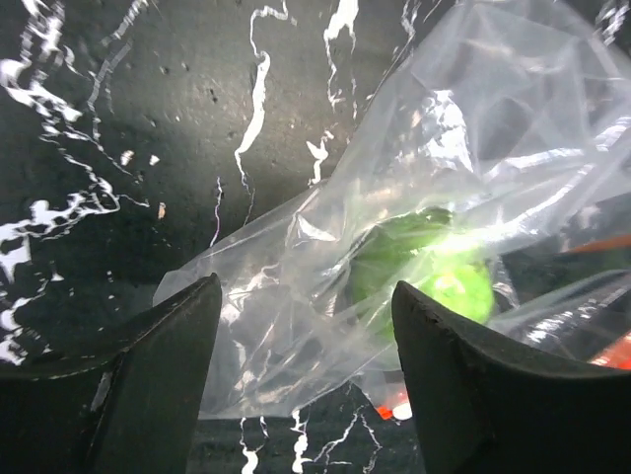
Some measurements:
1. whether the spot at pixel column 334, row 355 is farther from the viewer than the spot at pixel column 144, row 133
Yes.
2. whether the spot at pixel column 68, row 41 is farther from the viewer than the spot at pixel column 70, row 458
Yes.
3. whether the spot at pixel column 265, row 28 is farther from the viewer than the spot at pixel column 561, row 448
Yes.
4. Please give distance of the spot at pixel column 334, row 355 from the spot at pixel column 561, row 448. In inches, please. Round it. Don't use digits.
Eight inches.
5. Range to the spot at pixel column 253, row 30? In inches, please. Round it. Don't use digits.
Seven inches.
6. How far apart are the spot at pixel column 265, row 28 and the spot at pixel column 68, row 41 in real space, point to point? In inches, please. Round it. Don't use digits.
Three inches.
